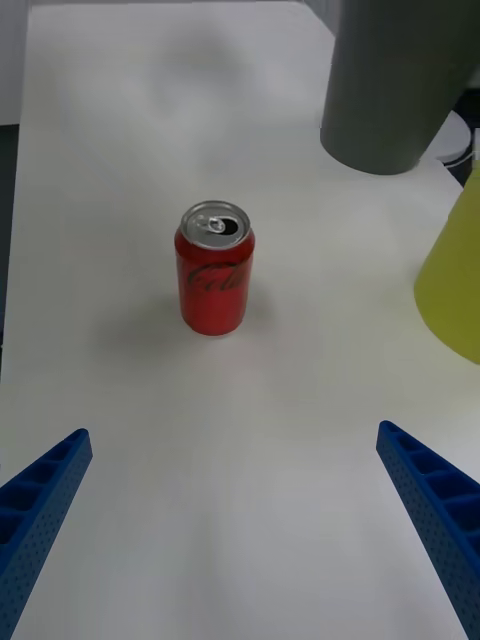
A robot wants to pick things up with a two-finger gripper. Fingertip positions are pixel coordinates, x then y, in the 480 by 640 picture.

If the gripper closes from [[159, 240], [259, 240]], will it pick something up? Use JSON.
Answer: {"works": true}

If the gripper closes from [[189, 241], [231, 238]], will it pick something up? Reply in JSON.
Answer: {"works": false, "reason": "too_narrow"}

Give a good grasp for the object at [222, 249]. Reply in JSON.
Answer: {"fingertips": [[162, 251], [264, 258]]}

